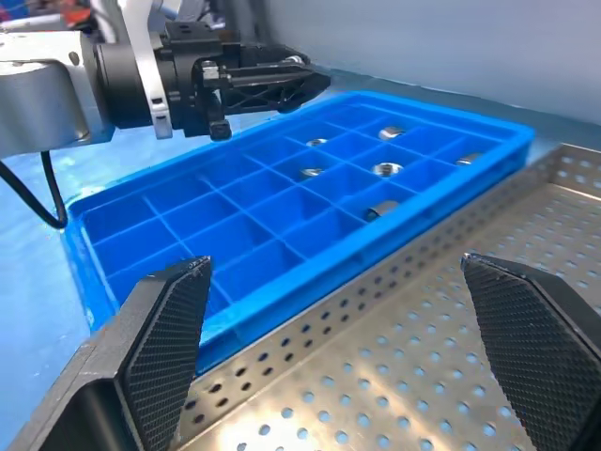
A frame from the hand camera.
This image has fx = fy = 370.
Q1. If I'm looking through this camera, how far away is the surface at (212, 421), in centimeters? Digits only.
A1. 21.8

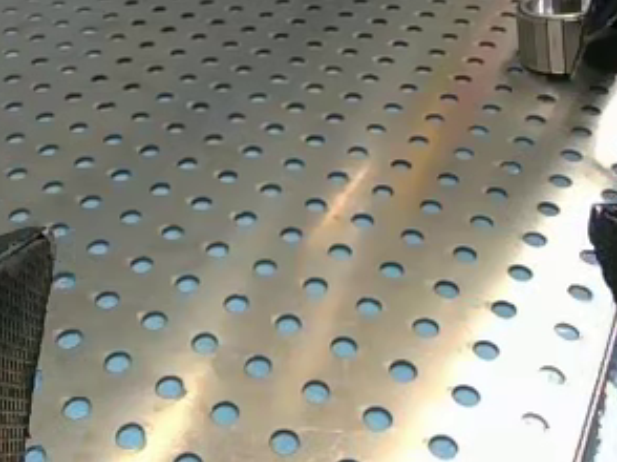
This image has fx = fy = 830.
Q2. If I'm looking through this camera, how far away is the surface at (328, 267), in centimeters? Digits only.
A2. 23.5

